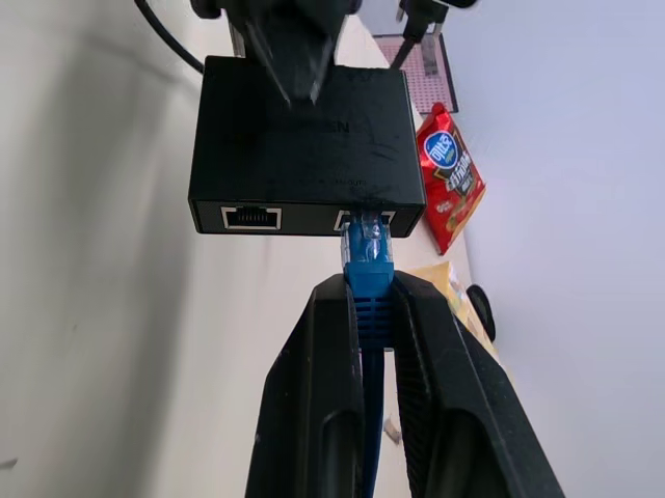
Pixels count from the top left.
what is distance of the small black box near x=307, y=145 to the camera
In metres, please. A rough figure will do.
0.11 m.
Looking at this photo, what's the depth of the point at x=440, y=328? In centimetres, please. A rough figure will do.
7 cm.
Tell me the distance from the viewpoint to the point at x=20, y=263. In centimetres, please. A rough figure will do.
16 cm.
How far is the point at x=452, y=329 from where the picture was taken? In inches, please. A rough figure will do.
3 in.
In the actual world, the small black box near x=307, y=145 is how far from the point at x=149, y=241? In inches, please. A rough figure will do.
5 in.
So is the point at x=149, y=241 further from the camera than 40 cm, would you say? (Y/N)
N.
